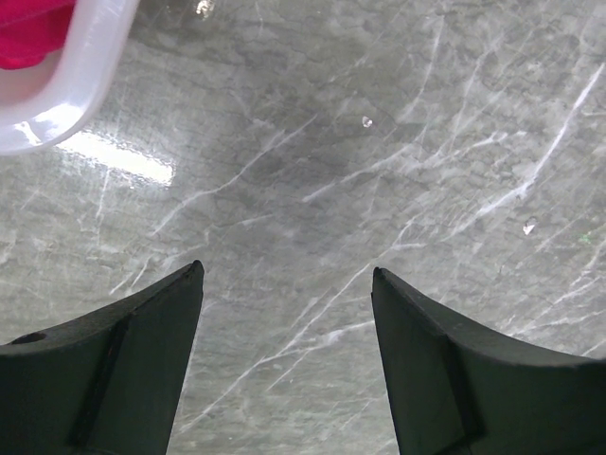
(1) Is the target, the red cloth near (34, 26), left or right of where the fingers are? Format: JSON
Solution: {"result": "left"}
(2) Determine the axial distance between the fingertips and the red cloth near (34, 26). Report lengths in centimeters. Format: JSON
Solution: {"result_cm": 3.7}
